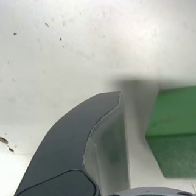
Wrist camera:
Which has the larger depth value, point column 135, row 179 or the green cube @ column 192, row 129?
point column 135, row 179
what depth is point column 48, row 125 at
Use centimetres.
about 22.0 cm
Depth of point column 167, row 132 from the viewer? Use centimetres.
about 11.8 cm
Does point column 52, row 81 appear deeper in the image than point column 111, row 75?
yes
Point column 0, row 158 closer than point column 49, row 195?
no
